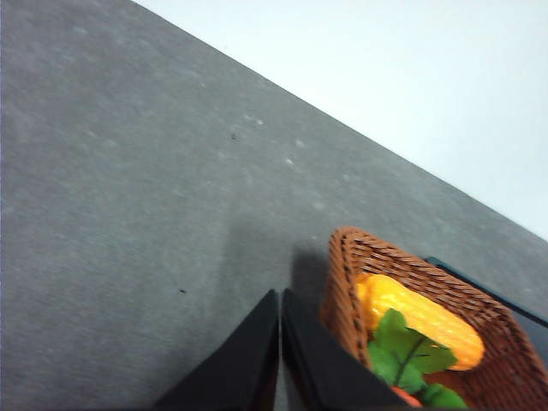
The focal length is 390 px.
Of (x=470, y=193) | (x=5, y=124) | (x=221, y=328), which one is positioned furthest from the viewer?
(x=470, y=193)

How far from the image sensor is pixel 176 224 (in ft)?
1.003

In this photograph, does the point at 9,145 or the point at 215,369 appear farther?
the point at 9,145

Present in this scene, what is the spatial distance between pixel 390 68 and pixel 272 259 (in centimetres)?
51.2

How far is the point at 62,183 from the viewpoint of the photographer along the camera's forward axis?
0.902ft

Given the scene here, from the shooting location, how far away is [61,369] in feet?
0.617

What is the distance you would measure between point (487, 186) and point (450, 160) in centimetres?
11.4

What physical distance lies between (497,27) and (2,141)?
2.372 feet

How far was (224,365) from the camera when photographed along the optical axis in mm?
81

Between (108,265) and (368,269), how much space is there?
0.195 m

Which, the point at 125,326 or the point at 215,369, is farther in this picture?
the point at 125,326

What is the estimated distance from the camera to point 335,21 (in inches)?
26.02

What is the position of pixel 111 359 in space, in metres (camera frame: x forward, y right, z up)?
(0.204, -0.090, -0.081)

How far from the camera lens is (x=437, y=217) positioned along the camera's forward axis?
2.109 feet

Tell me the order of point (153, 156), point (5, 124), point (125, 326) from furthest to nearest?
1. point (153, 156)
2. point (5, 124)
3. point (125, 326)

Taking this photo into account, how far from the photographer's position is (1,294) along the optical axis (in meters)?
0.198

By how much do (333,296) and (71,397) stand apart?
0.488 feet

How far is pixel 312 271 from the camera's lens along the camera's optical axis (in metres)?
0.352

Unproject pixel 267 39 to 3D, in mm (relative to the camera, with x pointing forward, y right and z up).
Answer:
(679, -30, 288)

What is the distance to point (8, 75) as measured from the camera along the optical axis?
0.332 meters

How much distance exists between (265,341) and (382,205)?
48.8 centimetres

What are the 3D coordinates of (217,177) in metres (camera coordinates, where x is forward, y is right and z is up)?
(0.385, -0.067, 0.027)

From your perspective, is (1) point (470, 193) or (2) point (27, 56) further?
(1) point (470, 193)
